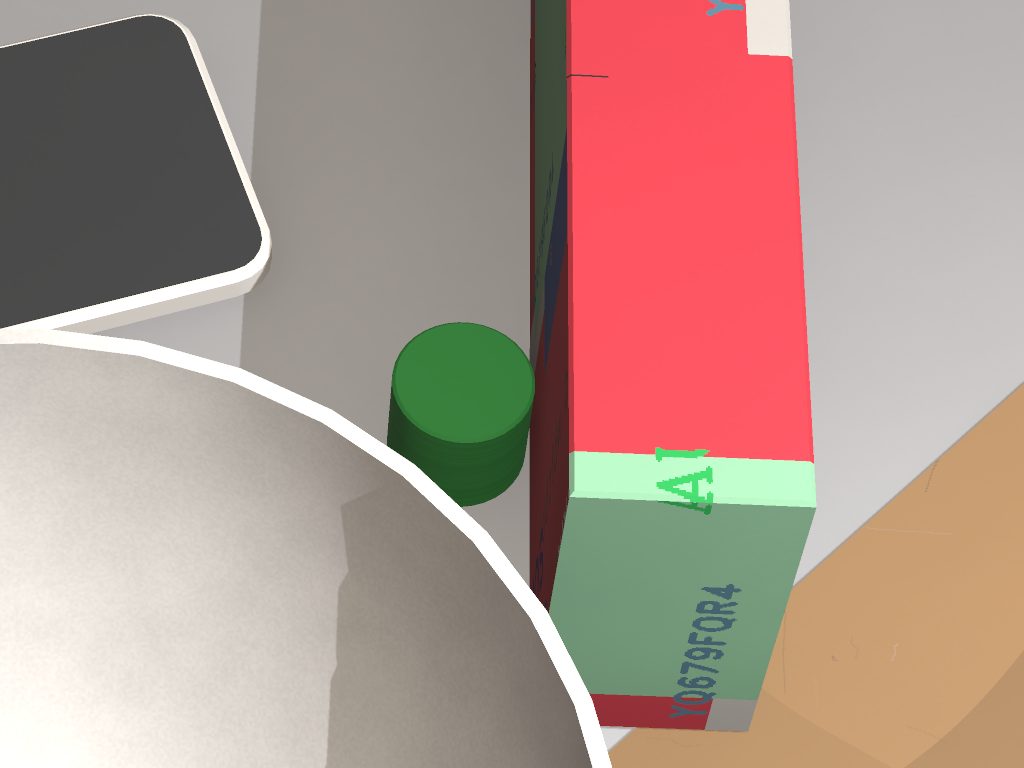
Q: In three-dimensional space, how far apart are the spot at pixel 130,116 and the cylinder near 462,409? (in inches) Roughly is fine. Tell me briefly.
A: Close to 4 inches.
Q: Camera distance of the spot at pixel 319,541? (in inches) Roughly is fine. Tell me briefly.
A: The depth is 22 inches.
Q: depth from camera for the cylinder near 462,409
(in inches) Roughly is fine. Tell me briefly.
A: Roughly 24 inches.
